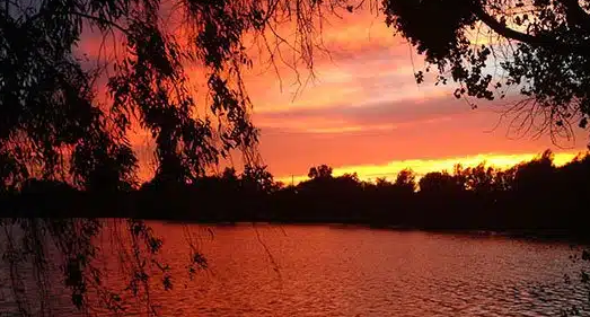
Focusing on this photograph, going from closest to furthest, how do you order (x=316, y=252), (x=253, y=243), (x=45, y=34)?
(x=45, y=34) < (x=316, y=252) < (x=253, y=243)

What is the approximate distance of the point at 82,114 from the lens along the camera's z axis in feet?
16.0

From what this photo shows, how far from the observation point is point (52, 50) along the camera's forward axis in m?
4.95

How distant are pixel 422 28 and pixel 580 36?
223cm

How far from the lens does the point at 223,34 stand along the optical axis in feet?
17.5

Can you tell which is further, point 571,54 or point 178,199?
point 571,54

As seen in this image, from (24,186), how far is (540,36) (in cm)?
676

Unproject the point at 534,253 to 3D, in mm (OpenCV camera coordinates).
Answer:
(19232, 7627, 53406)

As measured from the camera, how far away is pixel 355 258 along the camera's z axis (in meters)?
51.5

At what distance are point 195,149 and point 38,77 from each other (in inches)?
47.3

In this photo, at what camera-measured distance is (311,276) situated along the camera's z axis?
39.2m

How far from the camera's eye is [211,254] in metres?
54.5

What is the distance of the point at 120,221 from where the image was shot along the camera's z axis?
5.21 metres

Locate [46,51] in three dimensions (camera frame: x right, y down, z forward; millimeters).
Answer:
(-1793, -775, 4936)

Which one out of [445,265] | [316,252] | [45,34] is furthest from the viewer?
[316,252]

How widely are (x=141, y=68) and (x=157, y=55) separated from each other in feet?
0.49

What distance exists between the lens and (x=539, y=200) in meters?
78.4

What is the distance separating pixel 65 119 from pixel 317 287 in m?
30.3

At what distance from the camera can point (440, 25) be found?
9239 millimetres

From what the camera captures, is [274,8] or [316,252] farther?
[316,252]

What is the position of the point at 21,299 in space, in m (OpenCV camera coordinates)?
(-2.20, 1.14, 5.52)

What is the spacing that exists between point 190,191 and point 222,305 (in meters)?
23.0

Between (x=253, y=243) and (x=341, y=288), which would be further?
(x=253, y=243)
